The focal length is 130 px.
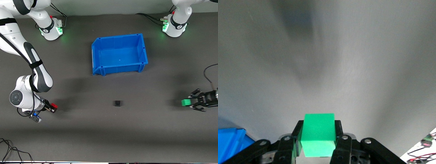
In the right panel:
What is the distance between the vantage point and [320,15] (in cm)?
17.8

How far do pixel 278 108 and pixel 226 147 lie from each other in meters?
0.194

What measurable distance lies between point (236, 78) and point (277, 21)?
6.13 inches

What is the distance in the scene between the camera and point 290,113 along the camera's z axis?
1.153 feet

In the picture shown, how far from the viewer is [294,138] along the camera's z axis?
0.119m

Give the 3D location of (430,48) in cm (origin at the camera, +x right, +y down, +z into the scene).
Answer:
(16.8, -5.8, 21.5)

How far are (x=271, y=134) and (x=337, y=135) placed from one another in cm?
39.3

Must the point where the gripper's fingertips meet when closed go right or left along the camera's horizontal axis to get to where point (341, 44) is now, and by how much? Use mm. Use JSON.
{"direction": "right", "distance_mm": 32}

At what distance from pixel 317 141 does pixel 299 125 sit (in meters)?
0.030

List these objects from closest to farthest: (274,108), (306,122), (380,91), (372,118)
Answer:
(306,122), (380,91), (274,108), (372,118)

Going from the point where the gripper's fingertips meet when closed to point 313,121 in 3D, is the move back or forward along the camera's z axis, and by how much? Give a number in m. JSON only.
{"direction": "back", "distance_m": 0.020}

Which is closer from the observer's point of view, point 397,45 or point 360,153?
point 360,153

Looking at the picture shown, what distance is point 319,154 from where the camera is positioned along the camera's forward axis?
0.142 meters

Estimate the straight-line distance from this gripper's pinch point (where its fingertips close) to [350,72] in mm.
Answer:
132

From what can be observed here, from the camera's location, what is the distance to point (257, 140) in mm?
475

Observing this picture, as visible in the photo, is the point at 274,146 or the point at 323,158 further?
the point at 323,158

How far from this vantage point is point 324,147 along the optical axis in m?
0.134

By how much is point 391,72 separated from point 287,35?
19.8 centimetres

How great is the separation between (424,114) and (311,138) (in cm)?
37.1

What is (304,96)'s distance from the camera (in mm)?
302

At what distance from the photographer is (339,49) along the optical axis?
0.217m

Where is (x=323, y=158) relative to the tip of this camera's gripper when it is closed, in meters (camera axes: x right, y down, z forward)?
(-0.012, 0.302, 0.472)

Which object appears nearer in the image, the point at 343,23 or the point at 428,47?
the point at 343,23

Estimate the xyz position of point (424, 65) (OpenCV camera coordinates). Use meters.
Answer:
(0.177, -0.034, 0.240)

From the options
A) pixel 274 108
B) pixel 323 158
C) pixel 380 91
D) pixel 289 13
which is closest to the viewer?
pixel 289 13

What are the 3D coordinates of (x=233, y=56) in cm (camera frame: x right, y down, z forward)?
(-16.1, -4.6, 22.3)

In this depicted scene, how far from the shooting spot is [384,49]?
217 millimetres
